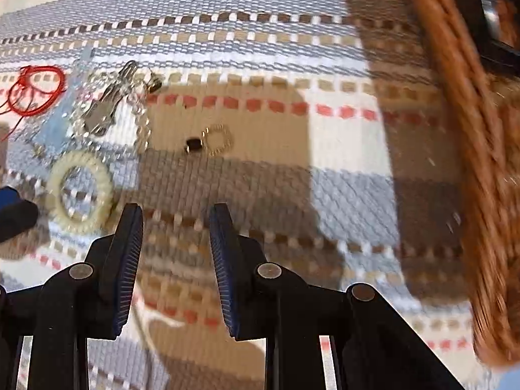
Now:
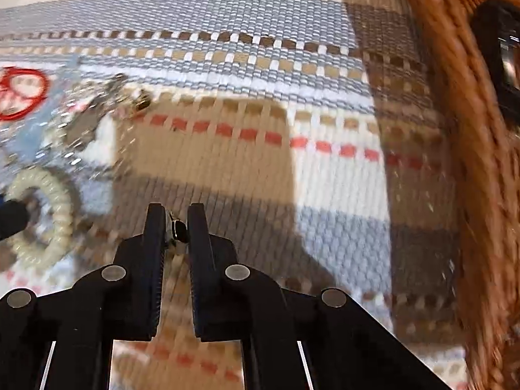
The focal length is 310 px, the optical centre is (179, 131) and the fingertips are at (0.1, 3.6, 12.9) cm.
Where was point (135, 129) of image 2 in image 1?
[149, 110]
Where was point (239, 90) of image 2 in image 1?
[241, 65]
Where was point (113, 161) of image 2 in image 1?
[132, 142]
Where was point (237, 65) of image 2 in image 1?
[238, 42]
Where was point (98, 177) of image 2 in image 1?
[120, 158]
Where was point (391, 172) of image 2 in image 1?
[389, 130]
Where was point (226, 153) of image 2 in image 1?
[234, 124]
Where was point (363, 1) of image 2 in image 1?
out of view
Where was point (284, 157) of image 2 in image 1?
[288, 123]
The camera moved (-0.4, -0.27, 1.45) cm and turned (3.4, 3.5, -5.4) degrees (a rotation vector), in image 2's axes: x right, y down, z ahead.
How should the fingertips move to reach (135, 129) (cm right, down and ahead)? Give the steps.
In image 1: (149, 110)
Lens distortion: small
Without the rotation = (149, 110) rotated by (-3.4, -3.5, 5.4) degrees = (131, 125)
Shift in x = 131 - 135 = -4 px, too small to triangulate
Estimated depth ~ 17.3 cm
Right of the camera = (x - centre x) * depth / focal length = (135 - 179) * 17.3 / 310 = -2.5 cm
Down from the camera = (y - centre y) * depth / focal length = (129 - 131) * 17.3 / 310 = -0.1 cm
Offset = (right, down, depth) - fingertips = (-2.5, -0.1, 17.3) - (0.1, 3.6, 12.9) = (-2.6, -3.7, 4.4) cm
Would the fingertips close on that exact spot? no
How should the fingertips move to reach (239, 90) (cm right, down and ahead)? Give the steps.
In image 1: (241, 65)
Lens distortion: too large to triangulate
Estimated depth ~ 16.2 cm
Right of the camera = (x - centre x) * depth / focal length = (239 - 179) * 16.2 / 310 = 3.1 cm
Down from the camera = (y - centre y) * depth / focal length = (90 - 131) * 16.2 / 310 = -2.1 cm
Offset = (right, down, depth) - fingertips = (3.1, -2.1, 16.2) - (0.1, 3.6, 12.9) = (3.0, -5.7, 3.3) cm
Would the fingertips close on that exact spot? no
